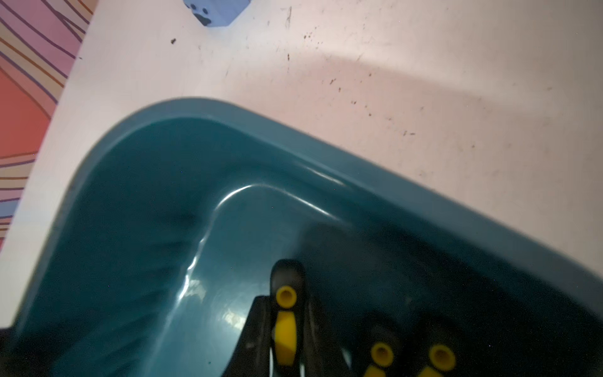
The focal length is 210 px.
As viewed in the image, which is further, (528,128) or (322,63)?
(322,63)

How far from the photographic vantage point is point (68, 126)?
0.26 m

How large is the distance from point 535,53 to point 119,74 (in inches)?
13.17

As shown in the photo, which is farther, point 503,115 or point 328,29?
point 328,29

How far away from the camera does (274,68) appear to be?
0.15 meters

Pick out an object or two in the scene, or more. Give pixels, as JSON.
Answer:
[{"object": "box", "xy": [163, 195]}]

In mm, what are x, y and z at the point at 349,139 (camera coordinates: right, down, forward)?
(31, -26, 122)

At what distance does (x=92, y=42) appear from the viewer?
270mm

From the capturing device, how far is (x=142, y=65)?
21.5 cm

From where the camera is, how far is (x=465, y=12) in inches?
4.26

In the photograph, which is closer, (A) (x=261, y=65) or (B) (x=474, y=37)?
(B) (x=474, y=37)

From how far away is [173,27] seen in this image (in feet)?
0.67

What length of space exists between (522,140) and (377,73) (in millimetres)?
73

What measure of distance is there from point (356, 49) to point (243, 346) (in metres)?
0.15

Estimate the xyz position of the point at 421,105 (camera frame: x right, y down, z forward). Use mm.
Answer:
(66, -40, 110)

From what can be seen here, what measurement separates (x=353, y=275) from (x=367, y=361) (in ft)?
0.11

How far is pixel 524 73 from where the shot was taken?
0.313 ft

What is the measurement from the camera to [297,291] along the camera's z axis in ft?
0.28
